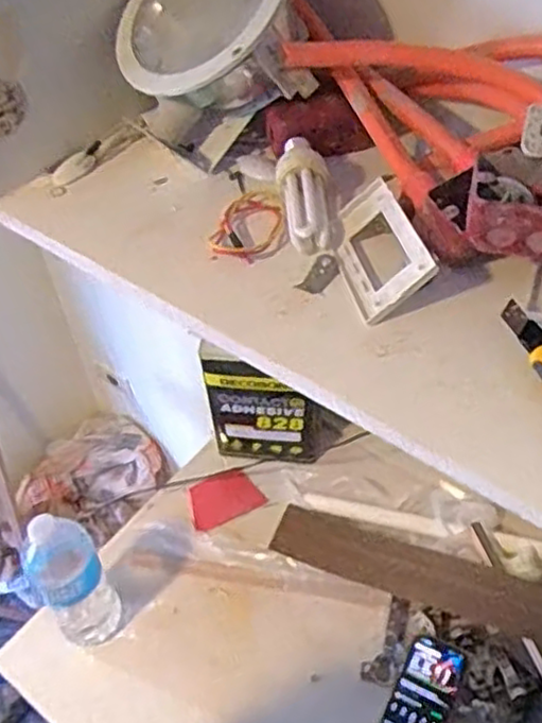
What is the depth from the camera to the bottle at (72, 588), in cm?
91.4
